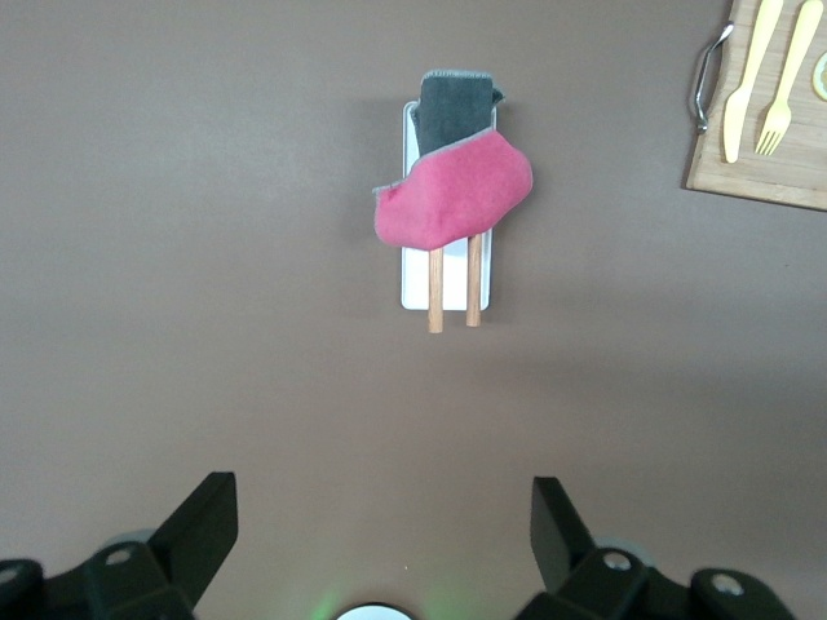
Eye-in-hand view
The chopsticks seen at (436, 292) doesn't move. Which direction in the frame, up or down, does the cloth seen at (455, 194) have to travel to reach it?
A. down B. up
A
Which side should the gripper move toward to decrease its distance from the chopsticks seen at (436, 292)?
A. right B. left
A
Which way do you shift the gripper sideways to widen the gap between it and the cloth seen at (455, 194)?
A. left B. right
A
